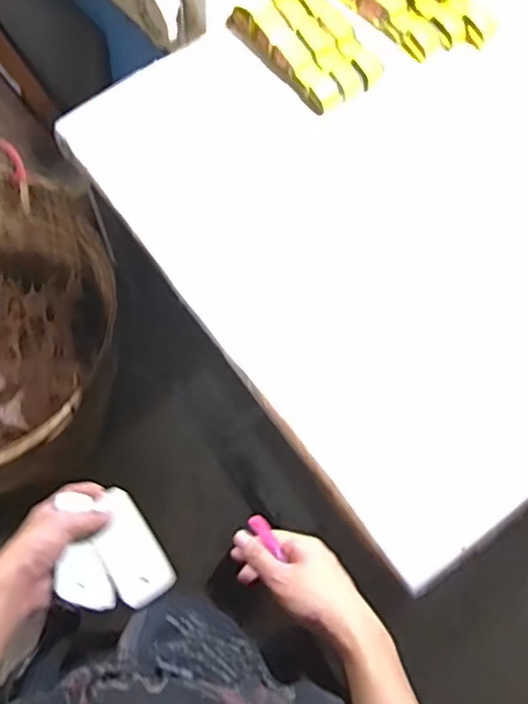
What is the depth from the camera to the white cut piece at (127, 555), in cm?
63.7
